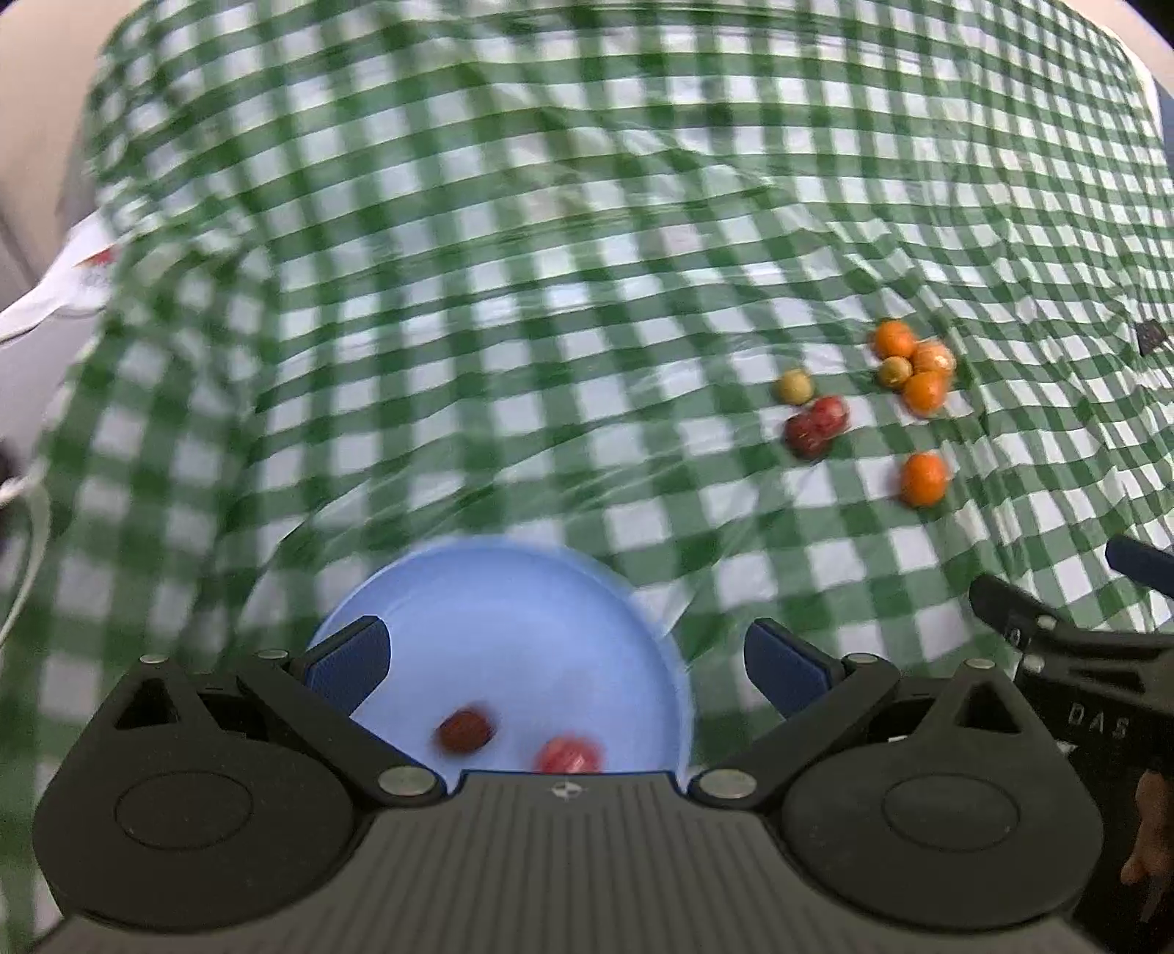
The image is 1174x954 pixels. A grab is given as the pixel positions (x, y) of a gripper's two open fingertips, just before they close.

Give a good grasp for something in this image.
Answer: [[440, 704], [497, 766]]

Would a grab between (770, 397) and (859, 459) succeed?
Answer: Yes

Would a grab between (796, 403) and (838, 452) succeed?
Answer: Yes

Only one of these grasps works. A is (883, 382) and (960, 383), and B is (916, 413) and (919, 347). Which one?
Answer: B

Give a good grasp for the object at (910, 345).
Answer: [[873, 357], [960, 391]]

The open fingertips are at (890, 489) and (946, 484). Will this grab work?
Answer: Yes

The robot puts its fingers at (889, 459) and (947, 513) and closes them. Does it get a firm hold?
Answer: Yes

